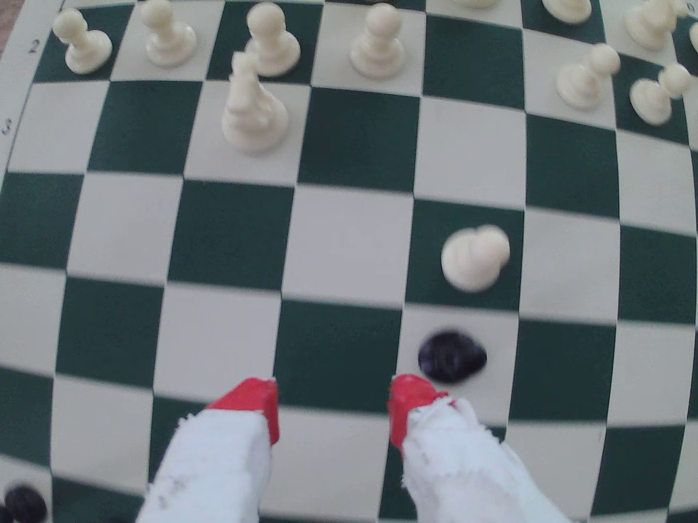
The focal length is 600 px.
1. Pixel [487, 394] and pixel [140, 94]: distance?
Options: 1.5 cm | 3.3 cm | 7.1 cm | 15.6 cm
15.6 cm
2. distance camera pixel [487, 394]
Options: 10.9 cm | 29.6 cm | 18.0 cm
18.0 cm
3. Report the depth value at pixel [148, 154].
Options: 12.3 cm | 19.0 cm
19.0 cm
4. Camera-to-pixel [364, 86] range?
Options: 83.1 cm | 40.3 cm | 19.5 cm
19.5 cm
5. What's the depth of pixel [436, 211] in this frame?
Options: 39.8 cm | 18.9 cm
18.9 cm
6. how far away is pixel [543, 366] from pixel [148, 154]
Options: 14.8 cm | 28.5 cm
14.8 cm
7. Estimate how far from the lens pixel [140, 94] is.
Options: 7.3 cm | 19.4 cm | 4.5 cm | 11.9 cm
19.4 cm
8. Compute the depth of pixel [680, 273] in camera coordinates.
Options: 40.7 cm | 18.7 cm
18.7 cm
